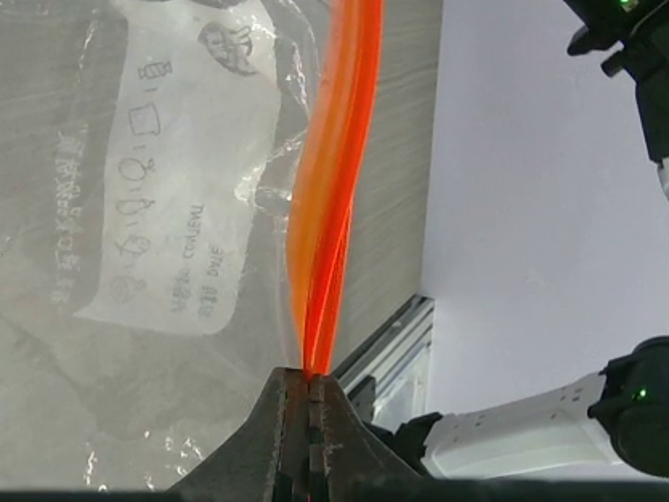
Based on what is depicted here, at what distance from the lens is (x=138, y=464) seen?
43.2 cm

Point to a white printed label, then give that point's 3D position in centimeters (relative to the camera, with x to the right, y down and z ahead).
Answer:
[182, 169], at (-10.1, -5.4, 42.0)

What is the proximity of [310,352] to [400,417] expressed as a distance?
816 mm

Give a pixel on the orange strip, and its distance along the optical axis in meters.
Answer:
[342,153], 0.151 meters

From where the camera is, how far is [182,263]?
43.6 cm

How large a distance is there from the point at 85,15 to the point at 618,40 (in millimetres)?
281

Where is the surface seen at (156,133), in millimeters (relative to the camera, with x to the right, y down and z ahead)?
(-111, -72, 394)

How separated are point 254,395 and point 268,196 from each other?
178 mm

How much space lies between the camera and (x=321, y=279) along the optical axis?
144 mm

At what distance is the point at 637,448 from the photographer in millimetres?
446

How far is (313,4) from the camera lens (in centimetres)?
51.0

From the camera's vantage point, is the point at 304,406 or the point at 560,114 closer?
the point at 304,406

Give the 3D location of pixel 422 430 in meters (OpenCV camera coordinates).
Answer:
(0.091, 0.187, 0.643)

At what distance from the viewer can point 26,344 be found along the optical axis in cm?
33.4

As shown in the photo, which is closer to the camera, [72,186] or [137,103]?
[72,186]

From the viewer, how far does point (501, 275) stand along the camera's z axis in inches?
34.56

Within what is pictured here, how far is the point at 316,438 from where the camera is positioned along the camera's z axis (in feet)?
0.316

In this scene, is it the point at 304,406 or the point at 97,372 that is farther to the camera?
the point at 97,372

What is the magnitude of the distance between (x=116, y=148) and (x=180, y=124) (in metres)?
0.057
